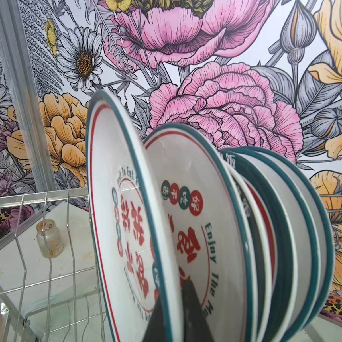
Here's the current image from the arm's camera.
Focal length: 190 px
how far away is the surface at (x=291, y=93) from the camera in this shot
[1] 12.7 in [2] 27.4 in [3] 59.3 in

[1] 12.7 in

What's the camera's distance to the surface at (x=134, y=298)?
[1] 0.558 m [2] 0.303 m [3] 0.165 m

[3] 0.165 m

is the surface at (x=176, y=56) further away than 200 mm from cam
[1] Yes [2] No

[1] Yes

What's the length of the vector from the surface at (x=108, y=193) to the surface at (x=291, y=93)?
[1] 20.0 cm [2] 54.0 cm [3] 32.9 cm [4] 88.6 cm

[3] 32.9 cm

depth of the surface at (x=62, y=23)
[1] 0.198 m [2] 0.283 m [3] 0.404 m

[3] 0.404 m

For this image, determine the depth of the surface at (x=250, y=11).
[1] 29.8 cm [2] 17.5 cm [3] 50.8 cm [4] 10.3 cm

[1] 29.8 cm

